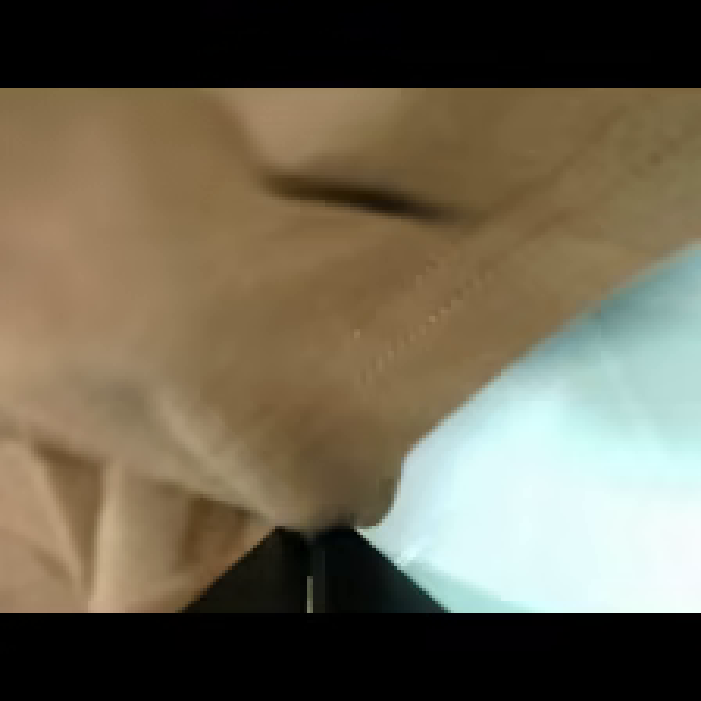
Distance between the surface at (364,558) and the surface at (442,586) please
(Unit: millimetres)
It's about 49 millimetres.

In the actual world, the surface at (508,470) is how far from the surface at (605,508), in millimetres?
Best guess: 22 millimetres.

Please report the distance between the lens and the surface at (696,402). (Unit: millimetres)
139 millimetres from the camera.

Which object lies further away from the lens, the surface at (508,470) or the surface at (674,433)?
My answer is the surface at (508,470).

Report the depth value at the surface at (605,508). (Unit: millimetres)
160 millimetres from the camera.

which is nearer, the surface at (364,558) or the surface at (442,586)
Closer: the surface at (364,558)

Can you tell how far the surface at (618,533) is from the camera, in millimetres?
Its depth is about 162 millimetres.

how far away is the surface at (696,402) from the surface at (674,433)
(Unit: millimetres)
Approximately 8 millimetres.

